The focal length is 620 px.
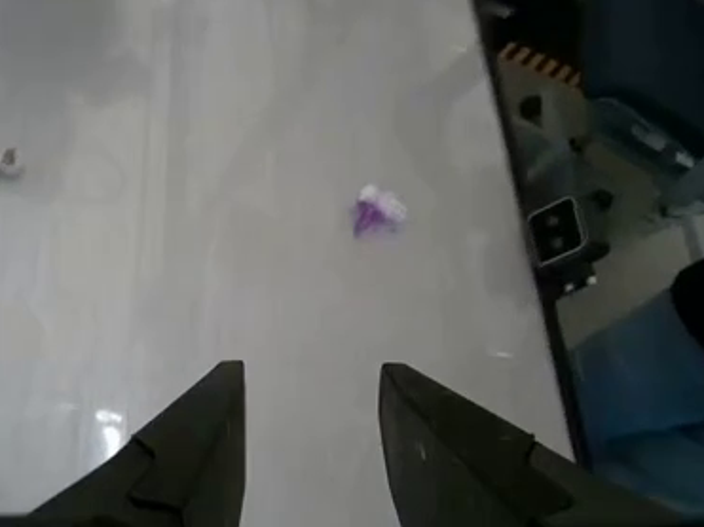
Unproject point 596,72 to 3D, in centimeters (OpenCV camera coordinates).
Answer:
(48.9, -38.6, 134.2)

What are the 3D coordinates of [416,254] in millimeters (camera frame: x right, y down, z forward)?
(43, -6, 436)

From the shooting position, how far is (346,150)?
0.441 m

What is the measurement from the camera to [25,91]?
33.1 centimetres

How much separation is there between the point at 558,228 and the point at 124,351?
322 millimetres

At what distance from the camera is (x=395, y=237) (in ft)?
1.418

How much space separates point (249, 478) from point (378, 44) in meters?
0.353

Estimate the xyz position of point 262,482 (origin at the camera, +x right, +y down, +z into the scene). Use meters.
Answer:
(-0.047, 0.116, 0.317)

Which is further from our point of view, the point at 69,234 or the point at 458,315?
the point at 458,315

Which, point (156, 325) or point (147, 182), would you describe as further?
point (147, 182)

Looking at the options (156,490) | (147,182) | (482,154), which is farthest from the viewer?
(482,154)

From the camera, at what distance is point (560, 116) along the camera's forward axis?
1.795 m

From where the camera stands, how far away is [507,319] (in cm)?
45.7

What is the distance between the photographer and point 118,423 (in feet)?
0.951

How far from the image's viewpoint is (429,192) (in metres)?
0.468

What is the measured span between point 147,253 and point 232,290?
5.3cm

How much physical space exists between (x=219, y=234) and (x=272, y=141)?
84 millimetres

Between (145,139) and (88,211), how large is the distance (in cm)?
6.2

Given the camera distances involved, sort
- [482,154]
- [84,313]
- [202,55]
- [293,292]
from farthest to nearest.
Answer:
[482,154]
[202,55]
[293,292]
[84,313]

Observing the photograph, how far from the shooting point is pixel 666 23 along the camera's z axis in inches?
57.46

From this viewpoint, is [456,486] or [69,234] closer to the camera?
[456,486]

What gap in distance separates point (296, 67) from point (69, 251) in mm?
223

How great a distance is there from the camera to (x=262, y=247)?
0.374 meters
